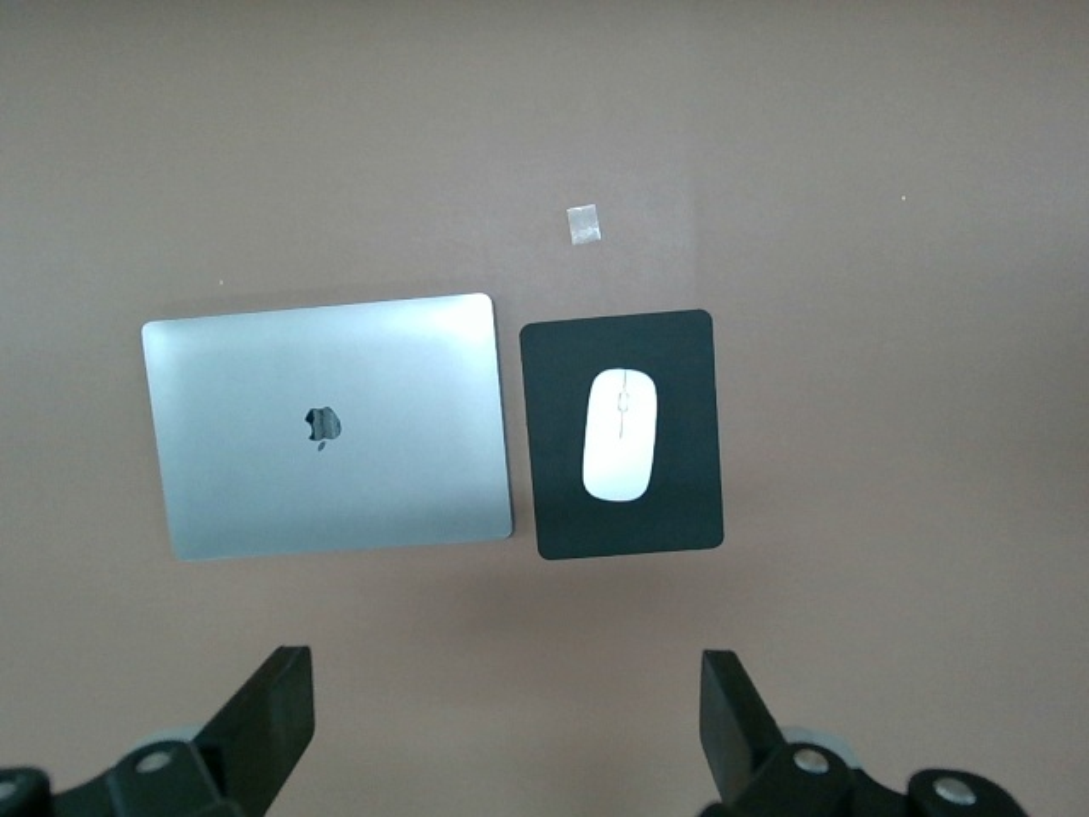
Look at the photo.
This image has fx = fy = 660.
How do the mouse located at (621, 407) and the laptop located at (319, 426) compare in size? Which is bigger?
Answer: The laptop.
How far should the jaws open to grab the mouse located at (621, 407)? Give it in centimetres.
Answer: 5.7 cm.
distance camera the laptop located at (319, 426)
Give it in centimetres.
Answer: 56.3 cm.
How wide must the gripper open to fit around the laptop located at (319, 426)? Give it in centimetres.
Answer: 21.0 cm.
